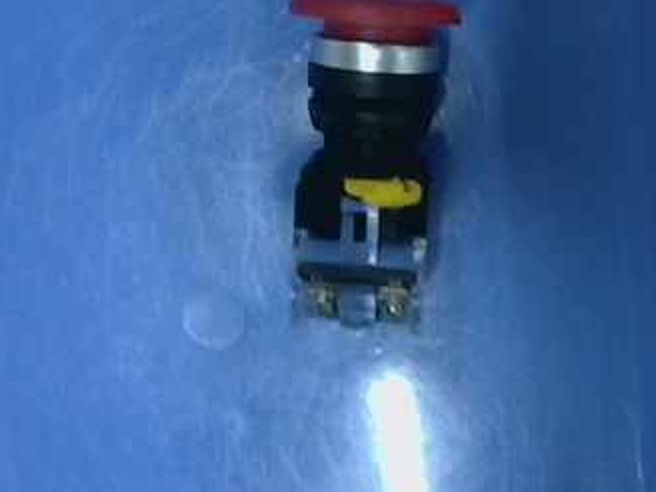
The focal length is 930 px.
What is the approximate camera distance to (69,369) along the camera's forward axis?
25.9 centimetres

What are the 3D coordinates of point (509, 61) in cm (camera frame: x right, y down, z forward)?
(4.4, -4.6, 22.4)

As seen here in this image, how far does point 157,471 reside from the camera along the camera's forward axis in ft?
0.866

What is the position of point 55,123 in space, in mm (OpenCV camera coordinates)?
(-68, -31, 243)

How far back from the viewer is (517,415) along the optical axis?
9.71 inches

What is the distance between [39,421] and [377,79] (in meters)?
0.135

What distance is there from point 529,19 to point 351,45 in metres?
0.049

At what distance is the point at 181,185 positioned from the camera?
243mm

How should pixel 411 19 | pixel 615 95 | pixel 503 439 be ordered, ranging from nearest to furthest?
1. pixel 411 19
2. pixel 615 95
3. pixel 503 439

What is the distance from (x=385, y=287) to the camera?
21.0 centimetres

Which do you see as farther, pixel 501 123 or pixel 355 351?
pixel 355 351

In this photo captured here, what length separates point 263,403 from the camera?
0.256m

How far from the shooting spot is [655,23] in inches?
7.71

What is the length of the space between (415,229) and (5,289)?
0.115m

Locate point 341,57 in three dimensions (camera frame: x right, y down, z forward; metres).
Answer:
(0.003, -0.041, 0.203)

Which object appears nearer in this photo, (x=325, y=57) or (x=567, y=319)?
(x=325, y=57)

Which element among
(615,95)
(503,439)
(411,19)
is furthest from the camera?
(503,439)

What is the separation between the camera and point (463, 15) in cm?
22.2

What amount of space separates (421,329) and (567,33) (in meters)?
0.085

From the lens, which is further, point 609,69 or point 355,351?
point 355,351

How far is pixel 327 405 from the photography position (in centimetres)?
25.4

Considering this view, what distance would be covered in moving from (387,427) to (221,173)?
0.081m
